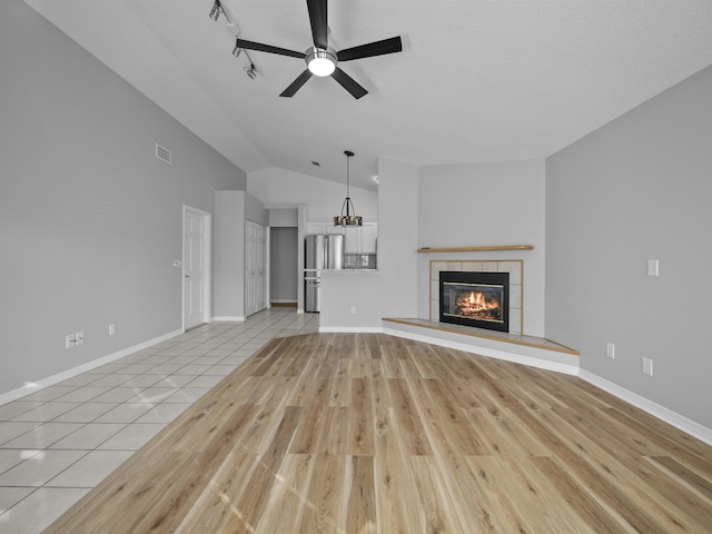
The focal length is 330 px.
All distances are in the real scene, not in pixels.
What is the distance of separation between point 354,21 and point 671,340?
11.1 feet

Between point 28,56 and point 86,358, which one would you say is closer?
point 28,56

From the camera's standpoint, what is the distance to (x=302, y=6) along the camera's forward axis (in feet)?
8.40

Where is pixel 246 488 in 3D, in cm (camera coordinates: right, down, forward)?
(-54, 109, 161)

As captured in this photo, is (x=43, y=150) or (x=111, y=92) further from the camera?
(x=111, y=92)

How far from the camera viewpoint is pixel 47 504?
150cm

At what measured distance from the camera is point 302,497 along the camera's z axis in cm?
155

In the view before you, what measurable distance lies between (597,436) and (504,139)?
122 inches

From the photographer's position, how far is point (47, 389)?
289cm

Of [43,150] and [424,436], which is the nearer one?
[424,436]

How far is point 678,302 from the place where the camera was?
92.2 inches

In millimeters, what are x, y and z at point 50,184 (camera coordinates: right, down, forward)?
(-2787, -756, 2986)

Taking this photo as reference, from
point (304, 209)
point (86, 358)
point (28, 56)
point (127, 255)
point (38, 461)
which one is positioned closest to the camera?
point (38, 461)

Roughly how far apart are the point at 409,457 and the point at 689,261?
7.63ft

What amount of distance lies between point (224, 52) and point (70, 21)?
130cm

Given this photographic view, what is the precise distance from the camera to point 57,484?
5.40 feet

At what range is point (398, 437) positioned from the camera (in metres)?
2.09

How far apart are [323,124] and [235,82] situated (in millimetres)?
1189

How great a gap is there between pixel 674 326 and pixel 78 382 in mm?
5013

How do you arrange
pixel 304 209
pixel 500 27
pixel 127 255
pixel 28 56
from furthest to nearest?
pixel 304 209
pixel 127 255
pixel 28 56
pixel 500 27

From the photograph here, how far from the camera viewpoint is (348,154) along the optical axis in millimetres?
5492

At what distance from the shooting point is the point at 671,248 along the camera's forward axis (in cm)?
239

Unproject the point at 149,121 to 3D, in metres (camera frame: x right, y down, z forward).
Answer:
(-2.77, -1.95, 4.39)
